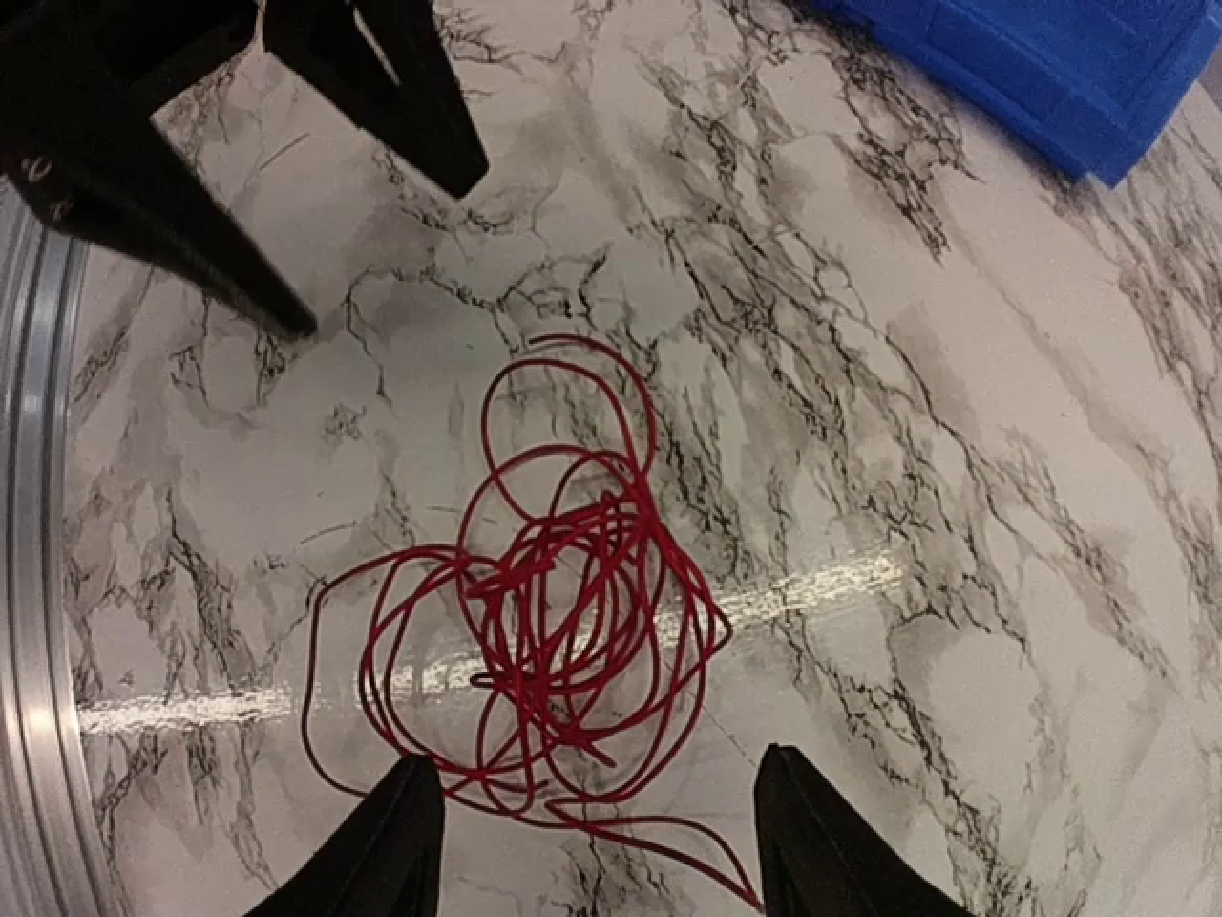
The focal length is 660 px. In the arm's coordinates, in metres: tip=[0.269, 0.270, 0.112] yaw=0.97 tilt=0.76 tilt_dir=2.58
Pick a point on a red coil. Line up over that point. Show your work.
Red coil: at (562, 667)
Going straight down, the gripper lands at: (611, 723)
Offset right in the image ≈ -0.015 m
Offset up in the image ≈ 0.018 m
Image right, in the arm's axes = (cos(yaw), sin(yaw)) = (cos(0.97), sin(0.97)) = (0.565, 0.825)
Image up, in the arm's axes = (-sin(yaw), cos(yaw)) = (-0.825, 0.565)
Move = offset right × image right + offset up × image up = -0.015 × (0.565, 0.825) + 0.018 × (-0.825, 0.565) = (-0.023, -0.002) m
Goal = tip + move = (0.269, 0.270) + (-0.023, -0.002) = (0.246, 0.268) m
Length of the move = √((-0.023)² + (-0.002)²) = 0.023 m
Lined up already (within 0.02 m)? 0.023 ≥ 0.02, so no
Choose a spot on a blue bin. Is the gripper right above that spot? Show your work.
Blue bin: at (1083, 115)
Going straight down, the gripper lands at: (611, 723)
Offset right in the image ≈ 0.205 m
Offset up in the image ≈ 0.214 m
Image right, in the arm's axes = (cos(yaw), sin(yaw)) = (cos(0.97), sin(0.97)) = (0.565, 0.825)
Image up, in the arm's axes = (-sin(yaw), cos(yaw)) = (-0.825, 0.565)
Move = offset right × image right + offset up × image up = 0.205 × (0.565, 0.825) + 0.214 × (-0.825, 0.565) = (-0.061, 0.290) m
Goal = tip + move = (0.269, 0.270) + (-0.061, 0.290) = (0.208, 0.560) m
Length of the move = √((-0.061)² + 0.290²) = 0.296 m
Lined up (within 0.02 m)? 0.296 ≥ 0.02, so no
